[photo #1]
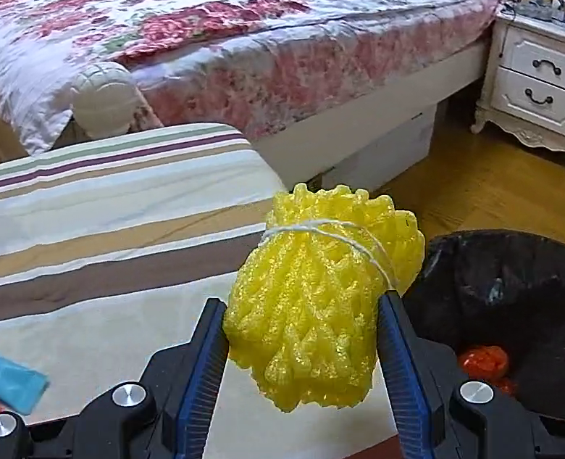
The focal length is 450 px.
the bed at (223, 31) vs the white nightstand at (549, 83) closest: The bed
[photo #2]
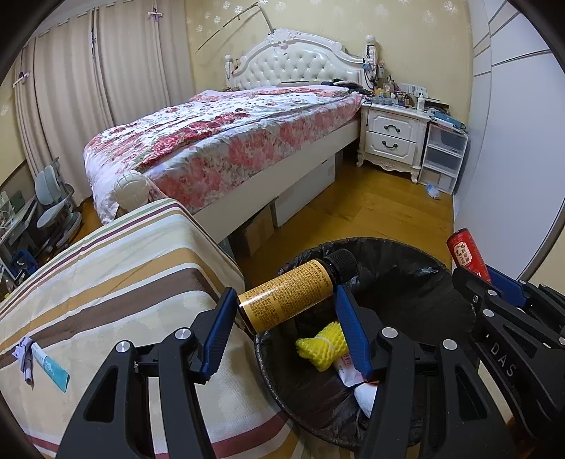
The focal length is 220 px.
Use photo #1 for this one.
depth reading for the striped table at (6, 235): 266 millimetres
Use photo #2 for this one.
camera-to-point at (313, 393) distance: 187 millimetres
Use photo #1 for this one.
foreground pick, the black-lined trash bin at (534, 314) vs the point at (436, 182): The black-lined trash bin at (534, 314)
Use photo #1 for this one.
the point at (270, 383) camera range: 105 millimetres
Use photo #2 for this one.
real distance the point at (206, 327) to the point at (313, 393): 180 millimetres
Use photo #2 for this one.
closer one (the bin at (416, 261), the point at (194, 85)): The bin at (416, 261)
